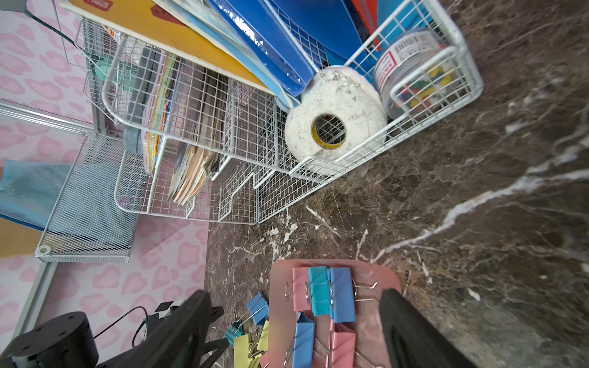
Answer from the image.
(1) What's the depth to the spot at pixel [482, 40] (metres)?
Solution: 0.179 m.
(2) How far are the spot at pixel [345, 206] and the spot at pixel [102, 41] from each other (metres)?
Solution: 0.619 m.
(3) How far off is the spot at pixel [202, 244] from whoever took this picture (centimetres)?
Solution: 79.8 cm.
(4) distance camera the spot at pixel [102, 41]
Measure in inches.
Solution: 18.0 in.
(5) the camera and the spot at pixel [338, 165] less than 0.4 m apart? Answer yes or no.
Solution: Yes.
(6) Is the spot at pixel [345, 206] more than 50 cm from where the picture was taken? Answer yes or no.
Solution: No.
